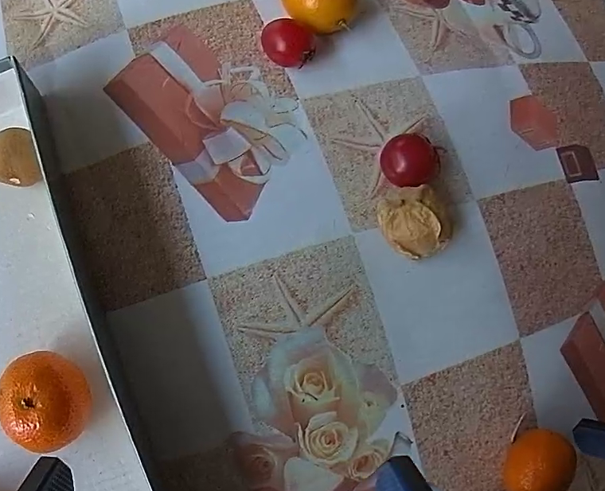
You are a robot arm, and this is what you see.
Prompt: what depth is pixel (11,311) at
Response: around 0.171 metres

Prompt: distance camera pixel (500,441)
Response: around 0.190 metres

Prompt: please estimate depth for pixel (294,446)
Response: around 0.177 metres

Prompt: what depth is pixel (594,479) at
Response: around 0.193 metres

